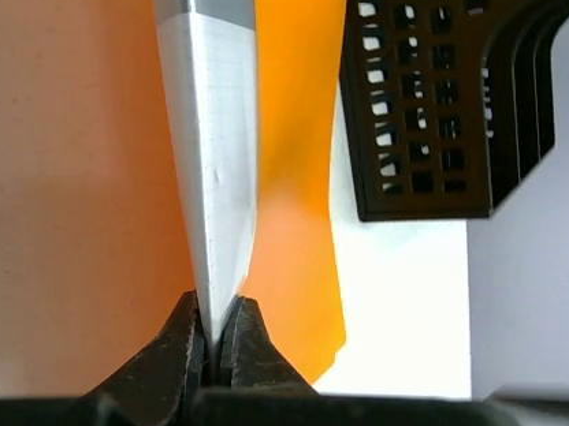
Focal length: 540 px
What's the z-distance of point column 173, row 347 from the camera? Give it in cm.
Point column 173, row 347 sits about 10.0 centimetres away.
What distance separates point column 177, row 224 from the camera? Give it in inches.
The depth is 9.4 inches.
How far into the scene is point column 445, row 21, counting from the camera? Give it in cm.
Point column 445, row 21 sits about 33.4 centimetres away.
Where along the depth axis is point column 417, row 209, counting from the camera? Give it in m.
0.367 metres.
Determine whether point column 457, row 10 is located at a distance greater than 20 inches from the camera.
no
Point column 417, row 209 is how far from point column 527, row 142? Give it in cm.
Straight line: 19.0 centimetres.
